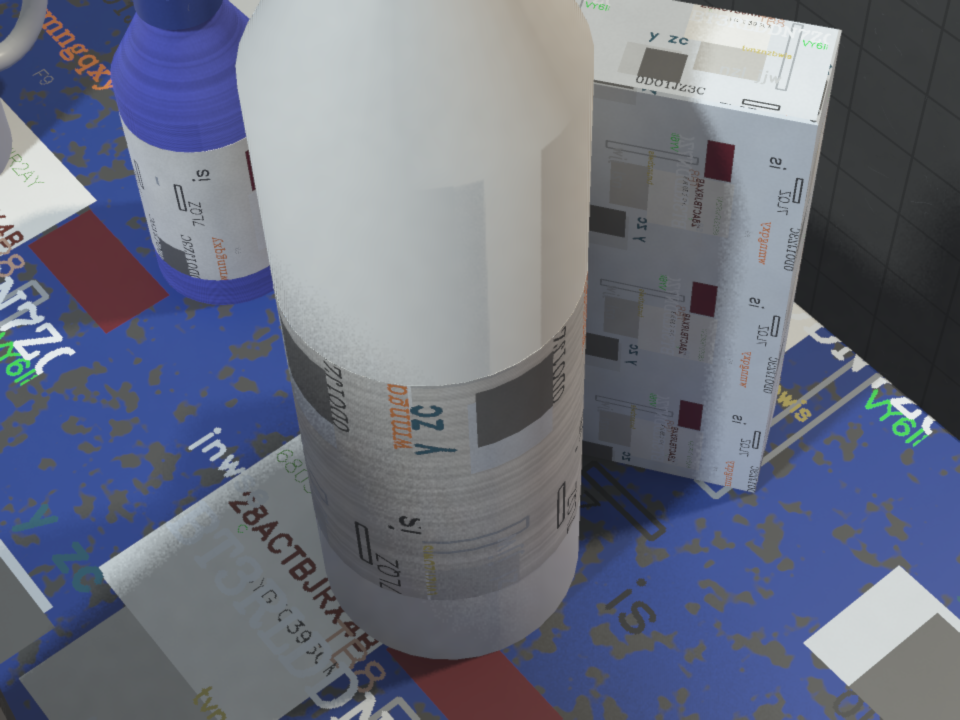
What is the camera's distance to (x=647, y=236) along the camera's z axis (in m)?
0.560

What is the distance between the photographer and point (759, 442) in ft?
2.057

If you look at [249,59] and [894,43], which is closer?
[249,59]

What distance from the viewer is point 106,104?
30.47 inches

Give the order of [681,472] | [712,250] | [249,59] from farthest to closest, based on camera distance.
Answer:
[681,472] → [712,250] → [249,59]

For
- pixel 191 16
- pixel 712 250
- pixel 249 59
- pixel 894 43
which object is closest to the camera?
pixel 249 59

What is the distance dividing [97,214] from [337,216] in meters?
0.317

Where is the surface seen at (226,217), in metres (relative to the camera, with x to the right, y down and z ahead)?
(-0.091, -0.051, 0.670)

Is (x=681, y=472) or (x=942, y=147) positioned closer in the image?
(x=681, y=472)

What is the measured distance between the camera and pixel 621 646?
0.618 m

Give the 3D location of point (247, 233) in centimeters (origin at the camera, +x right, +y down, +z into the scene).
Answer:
(-8.5, -4.6, 68.0)

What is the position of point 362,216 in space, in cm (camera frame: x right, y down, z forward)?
(-2.8, -3.4, 44.0)

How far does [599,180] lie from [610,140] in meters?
0.018

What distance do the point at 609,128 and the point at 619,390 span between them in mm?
125

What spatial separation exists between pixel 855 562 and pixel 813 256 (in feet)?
1.687

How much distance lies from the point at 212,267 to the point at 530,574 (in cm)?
18.4

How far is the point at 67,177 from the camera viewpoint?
0.750m

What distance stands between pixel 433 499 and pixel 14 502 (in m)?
0.194

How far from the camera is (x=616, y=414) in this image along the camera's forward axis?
2.092 feet

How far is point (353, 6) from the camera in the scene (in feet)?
1.359

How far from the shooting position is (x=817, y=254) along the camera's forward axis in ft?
3.680

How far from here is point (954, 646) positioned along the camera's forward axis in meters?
0.615

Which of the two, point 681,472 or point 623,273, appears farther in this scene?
point 681,472
